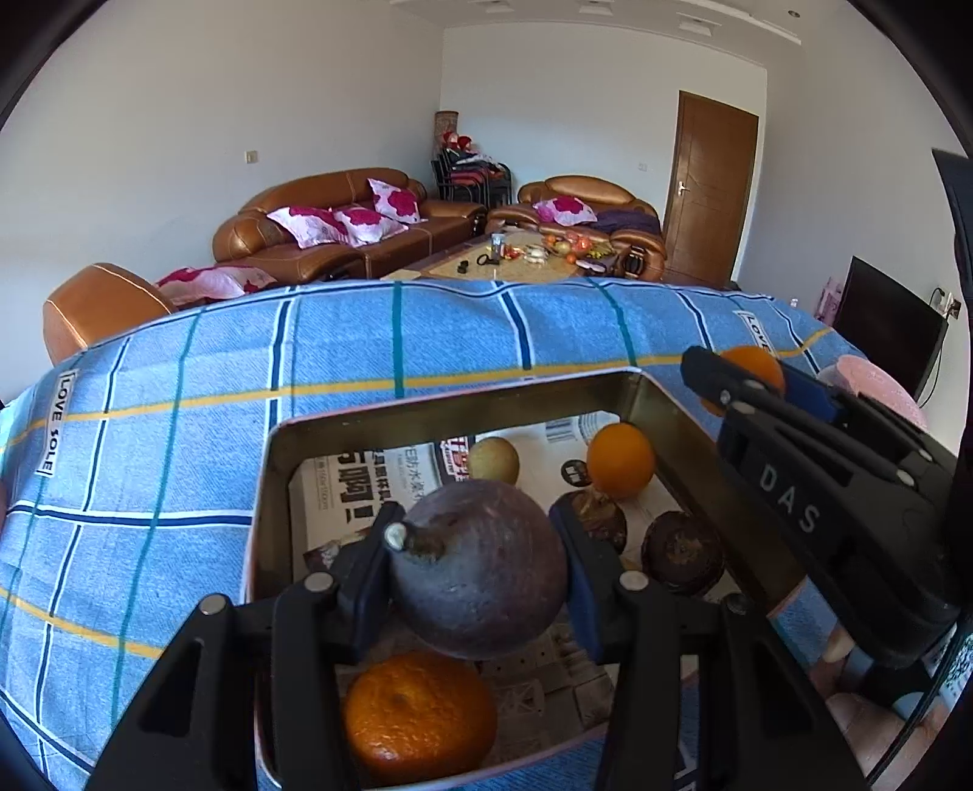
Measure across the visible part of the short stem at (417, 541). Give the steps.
True size ≈ 1.4 cm
Edges: (384, 532), (444, 549)
Size in the image = sqrt((444 - 384)^2 + (549 - 532)^2) = 62 px
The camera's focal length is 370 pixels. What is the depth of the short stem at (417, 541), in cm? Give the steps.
Distance = focal length * true size / size in the image = 370 * 1.4 / 62 = 8.4 cm
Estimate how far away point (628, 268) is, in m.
2.610
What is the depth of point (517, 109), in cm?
292.1
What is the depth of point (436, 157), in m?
3.182
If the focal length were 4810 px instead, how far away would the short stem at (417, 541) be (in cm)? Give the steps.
Distance = focal length * true size / size in the image = 4810 * 1.4 / 62 = 108.6 cm
